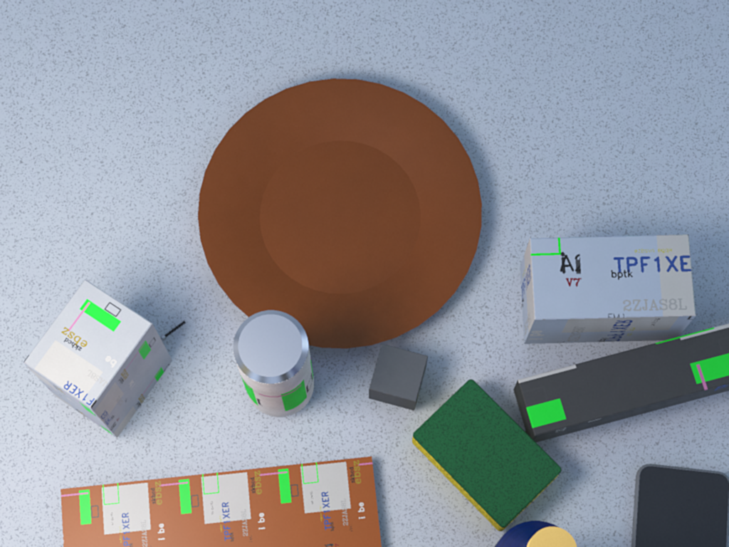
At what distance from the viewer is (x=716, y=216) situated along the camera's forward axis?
125.5 cm

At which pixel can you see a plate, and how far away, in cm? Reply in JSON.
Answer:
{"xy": [341, 211], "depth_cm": 125.2}

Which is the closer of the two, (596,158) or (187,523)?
(187,523)

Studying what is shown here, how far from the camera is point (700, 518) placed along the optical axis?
3.871 feet

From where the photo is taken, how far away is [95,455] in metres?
1.202

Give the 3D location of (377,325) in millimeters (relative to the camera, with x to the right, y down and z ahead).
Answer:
(10, 40, 1214)

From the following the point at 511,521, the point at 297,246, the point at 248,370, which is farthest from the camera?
the point at 297,246

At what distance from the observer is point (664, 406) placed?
47.31 inches

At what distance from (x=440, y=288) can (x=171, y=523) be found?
275mm

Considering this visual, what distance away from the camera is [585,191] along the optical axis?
1261mm

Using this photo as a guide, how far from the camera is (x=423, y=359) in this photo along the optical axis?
3.887ft

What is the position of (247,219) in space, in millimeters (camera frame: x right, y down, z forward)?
(-94, -44, 1247)

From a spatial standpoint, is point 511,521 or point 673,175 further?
point 673,175

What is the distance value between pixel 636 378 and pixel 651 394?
17mm

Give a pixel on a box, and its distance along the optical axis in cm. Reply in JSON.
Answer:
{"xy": [100, 358], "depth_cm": 109.9}

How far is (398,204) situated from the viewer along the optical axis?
1253mm

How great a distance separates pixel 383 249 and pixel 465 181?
8.5cm

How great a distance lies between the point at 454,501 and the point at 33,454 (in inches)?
12.88

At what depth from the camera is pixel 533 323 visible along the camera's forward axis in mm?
1160
